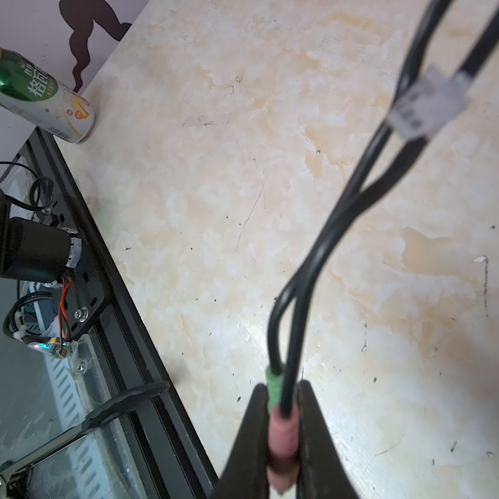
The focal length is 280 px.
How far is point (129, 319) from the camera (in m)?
0.29
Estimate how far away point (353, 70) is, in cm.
25.4
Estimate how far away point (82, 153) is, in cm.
41.9
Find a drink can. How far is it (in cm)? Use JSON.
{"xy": [9, 78], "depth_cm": 33.4}
